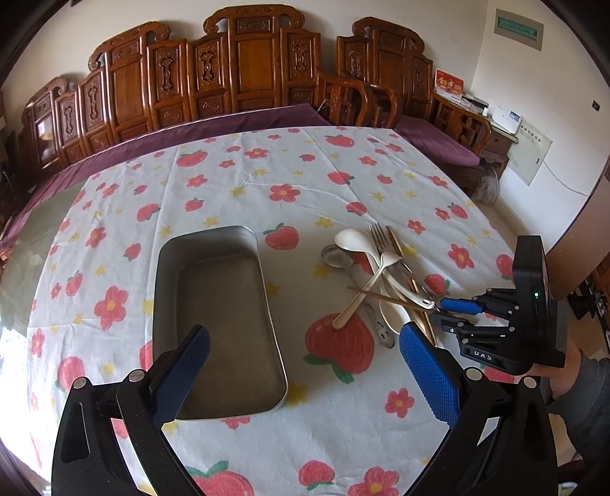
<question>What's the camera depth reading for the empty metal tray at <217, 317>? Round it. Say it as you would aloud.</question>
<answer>twenty-six centimetres</answer>
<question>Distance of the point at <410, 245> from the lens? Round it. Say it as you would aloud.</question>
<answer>thirty-five centimetres</answer>
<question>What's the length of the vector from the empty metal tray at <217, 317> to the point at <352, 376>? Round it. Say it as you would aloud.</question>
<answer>seventeen centimetres</answer>
